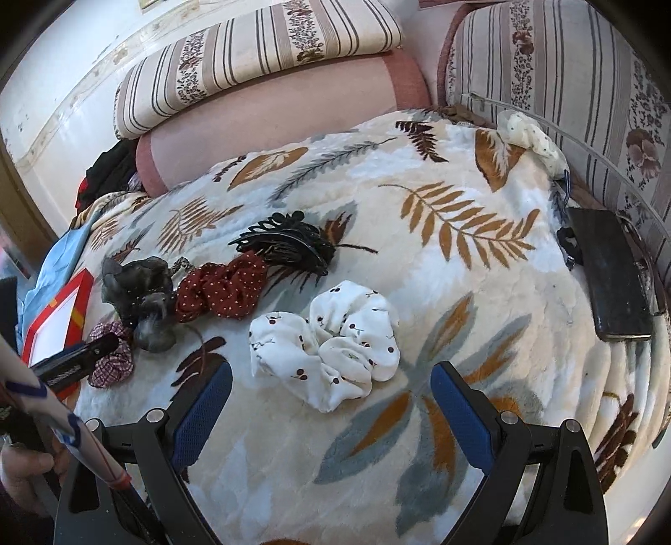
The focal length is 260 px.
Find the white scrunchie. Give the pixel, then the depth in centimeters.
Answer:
[327,344], 14.7 centimeters

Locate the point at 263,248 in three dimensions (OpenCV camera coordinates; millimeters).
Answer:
(-63, -39, 235)

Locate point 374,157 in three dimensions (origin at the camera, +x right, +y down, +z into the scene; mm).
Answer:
(65, -198, 346)

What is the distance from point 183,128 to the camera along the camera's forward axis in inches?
18.34

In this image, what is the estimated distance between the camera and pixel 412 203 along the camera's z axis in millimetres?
261

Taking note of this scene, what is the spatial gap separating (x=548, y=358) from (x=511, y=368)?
0.033m

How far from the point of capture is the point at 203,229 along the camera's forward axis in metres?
0.322

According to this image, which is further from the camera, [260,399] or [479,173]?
[479,173]

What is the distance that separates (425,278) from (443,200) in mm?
121

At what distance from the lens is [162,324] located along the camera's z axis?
181 millimetres

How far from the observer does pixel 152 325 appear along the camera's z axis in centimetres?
17.6

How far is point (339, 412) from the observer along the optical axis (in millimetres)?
146

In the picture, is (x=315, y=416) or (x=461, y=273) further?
(x=461, y=273)

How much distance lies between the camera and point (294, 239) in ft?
0.698

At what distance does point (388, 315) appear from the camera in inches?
6.01

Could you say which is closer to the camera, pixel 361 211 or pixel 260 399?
pixel 260 399

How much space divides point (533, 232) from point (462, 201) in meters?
0.089

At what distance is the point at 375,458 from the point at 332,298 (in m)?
0.104
